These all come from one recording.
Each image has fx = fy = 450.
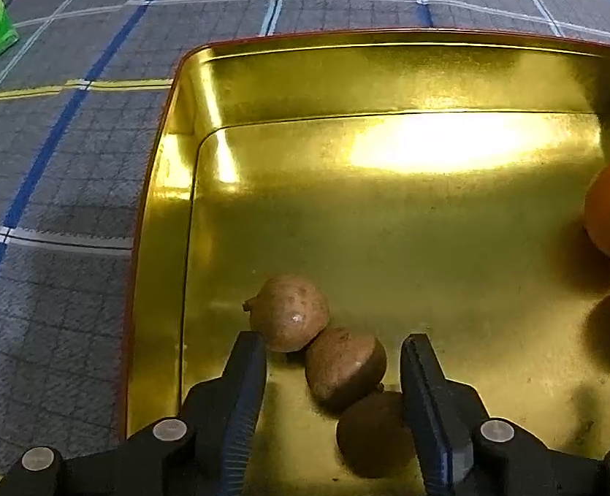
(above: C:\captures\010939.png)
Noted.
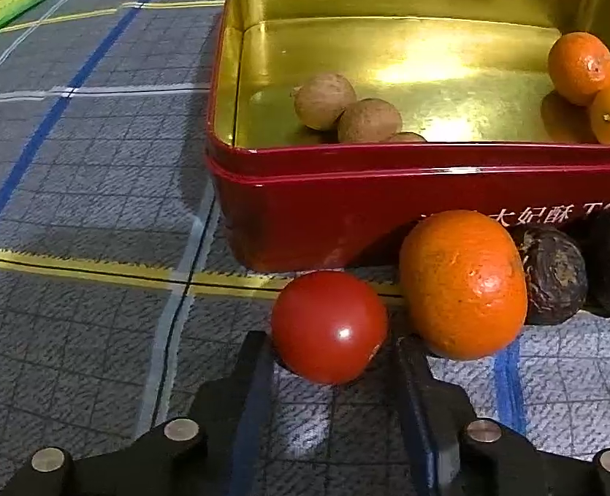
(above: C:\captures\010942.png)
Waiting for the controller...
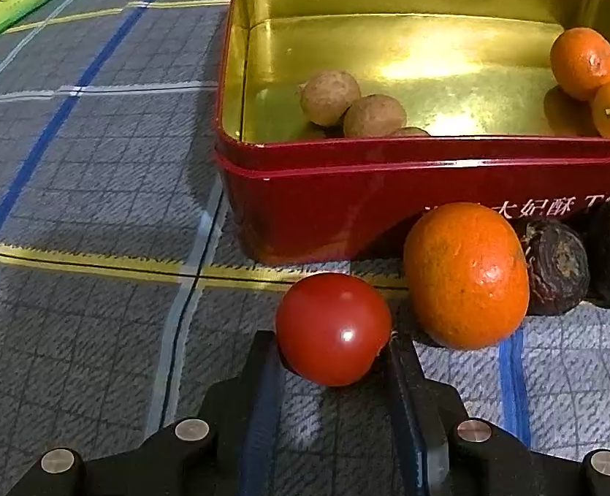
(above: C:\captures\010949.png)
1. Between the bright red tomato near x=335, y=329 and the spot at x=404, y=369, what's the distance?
2.0 centimetres
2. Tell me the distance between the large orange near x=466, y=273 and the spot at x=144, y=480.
8.5 centimetres
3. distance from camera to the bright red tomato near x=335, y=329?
10.9 centimetres
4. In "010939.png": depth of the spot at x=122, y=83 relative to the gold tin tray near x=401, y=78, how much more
5.1 centimetres
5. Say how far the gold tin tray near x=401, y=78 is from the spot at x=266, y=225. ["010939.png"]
9.1 centimetres
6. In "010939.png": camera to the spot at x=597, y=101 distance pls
19.8 centimetres
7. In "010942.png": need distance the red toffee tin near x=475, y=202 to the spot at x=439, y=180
1.6 centimetres
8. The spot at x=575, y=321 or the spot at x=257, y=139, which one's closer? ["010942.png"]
The spot at x=575, y=321
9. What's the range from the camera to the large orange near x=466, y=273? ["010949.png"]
10.5 centimetres
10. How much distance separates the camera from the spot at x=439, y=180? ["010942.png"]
11.5 centimetres
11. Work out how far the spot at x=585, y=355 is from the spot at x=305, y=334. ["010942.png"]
9.3 centimetres
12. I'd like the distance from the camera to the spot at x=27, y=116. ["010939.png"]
23.4 centimetres
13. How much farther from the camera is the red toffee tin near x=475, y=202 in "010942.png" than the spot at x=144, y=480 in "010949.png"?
5.8 centimetres
